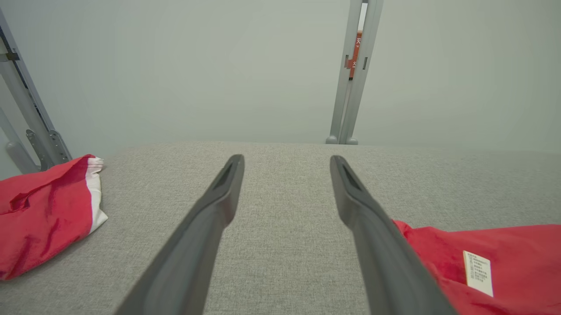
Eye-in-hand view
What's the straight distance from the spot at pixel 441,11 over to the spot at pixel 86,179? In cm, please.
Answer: 84.7 centimetres
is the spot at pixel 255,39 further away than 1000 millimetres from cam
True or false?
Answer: False.
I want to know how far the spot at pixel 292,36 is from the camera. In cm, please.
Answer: It's roughly 58.4 centimetres from the lens.
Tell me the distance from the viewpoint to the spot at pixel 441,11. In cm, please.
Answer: Looks like 53.9 centimetres.
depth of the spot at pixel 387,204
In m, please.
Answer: About 0.273 metres.
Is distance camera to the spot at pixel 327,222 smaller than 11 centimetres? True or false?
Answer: False.
